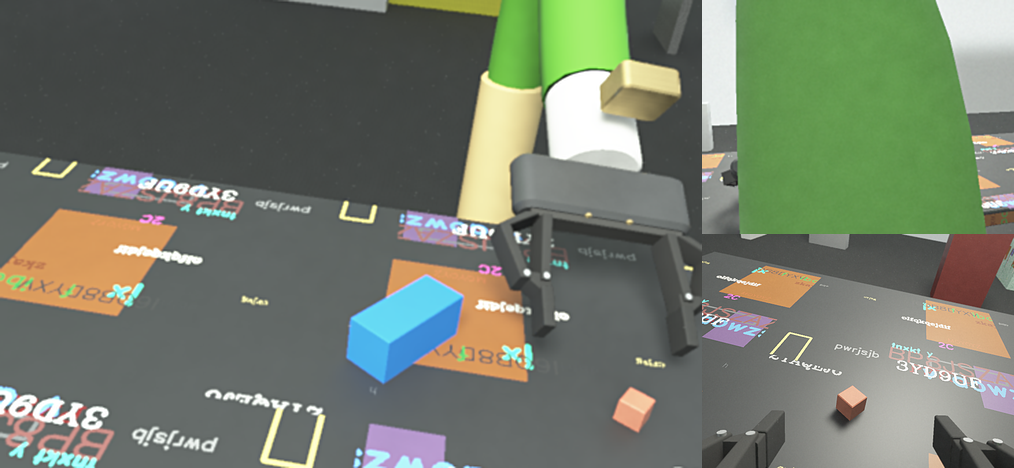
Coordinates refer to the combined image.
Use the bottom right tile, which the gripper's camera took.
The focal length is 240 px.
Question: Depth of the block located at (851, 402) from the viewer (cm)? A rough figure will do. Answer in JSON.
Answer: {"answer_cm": 20}

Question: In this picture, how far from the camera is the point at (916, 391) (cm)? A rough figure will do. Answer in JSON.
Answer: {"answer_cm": 25}

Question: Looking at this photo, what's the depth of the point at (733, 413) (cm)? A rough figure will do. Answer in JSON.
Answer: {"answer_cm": 20}

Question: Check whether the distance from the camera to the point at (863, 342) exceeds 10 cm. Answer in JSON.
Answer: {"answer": true}

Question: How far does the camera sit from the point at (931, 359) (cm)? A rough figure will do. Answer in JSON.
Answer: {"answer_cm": 30}

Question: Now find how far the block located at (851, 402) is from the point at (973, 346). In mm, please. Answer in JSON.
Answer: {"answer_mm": 217}

